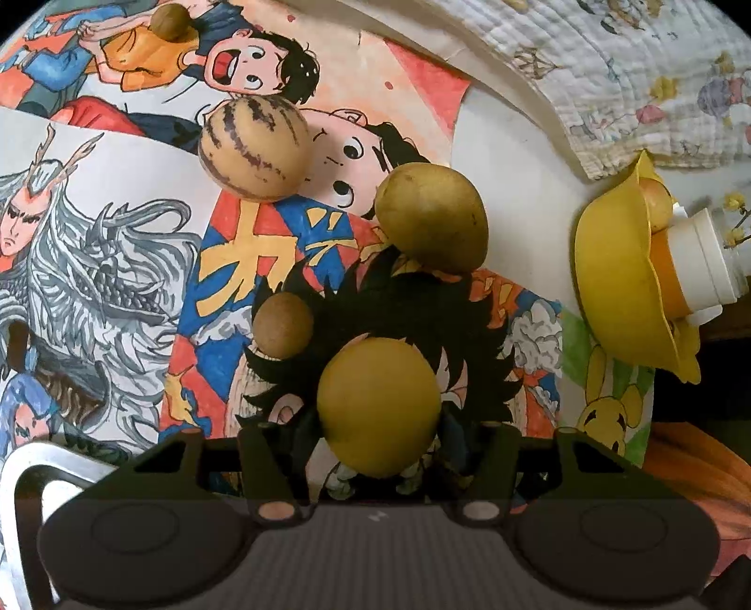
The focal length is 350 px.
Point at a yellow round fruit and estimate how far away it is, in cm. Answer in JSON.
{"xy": [379, 394], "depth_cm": 12.6}
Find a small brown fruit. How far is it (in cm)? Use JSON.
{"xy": [282, 323], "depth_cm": 14.5}
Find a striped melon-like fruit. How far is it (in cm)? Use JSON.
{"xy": [256, 142], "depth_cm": 12.0}
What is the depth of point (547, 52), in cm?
15.9
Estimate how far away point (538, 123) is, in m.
0.250
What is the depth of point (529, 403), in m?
0.237
